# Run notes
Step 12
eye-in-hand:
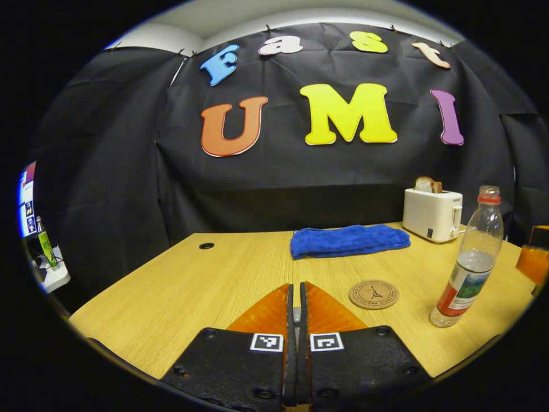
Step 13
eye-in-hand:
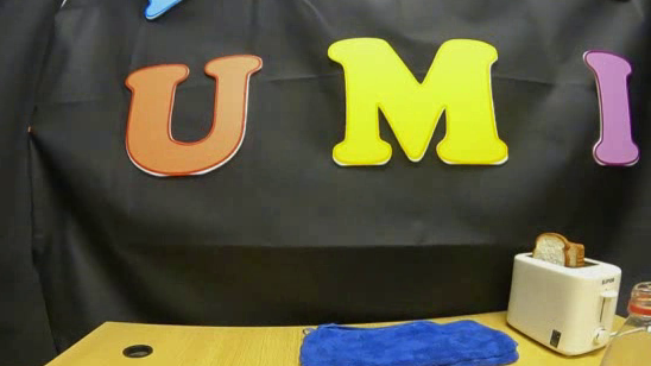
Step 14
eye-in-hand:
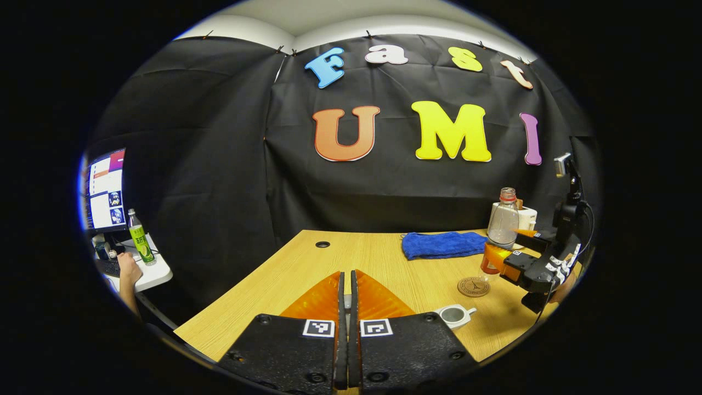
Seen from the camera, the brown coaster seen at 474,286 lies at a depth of 286 mm.
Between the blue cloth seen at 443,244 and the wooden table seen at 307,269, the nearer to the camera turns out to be the wooden table.
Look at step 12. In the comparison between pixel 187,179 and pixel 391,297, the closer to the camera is pixel 391,297.
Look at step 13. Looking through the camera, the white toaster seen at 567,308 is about 461 mm away.
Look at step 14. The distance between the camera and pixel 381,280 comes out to 384 mm.
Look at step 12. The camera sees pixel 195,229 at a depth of 759 mm.
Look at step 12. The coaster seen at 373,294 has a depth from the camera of 234 mm.
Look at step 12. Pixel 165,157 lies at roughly 726 mm from the camera.
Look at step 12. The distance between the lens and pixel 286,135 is 611 mm.
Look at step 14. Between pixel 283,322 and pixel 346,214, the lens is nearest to pixel 283,322.
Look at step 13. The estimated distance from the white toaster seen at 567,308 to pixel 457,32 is 624 mm.
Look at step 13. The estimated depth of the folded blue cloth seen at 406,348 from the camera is 494 mm.
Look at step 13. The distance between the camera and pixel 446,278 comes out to 663 mm.
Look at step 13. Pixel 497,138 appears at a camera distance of 677 mm.
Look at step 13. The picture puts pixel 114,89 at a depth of 747 mm.
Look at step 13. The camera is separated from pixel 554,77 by 680 mm.
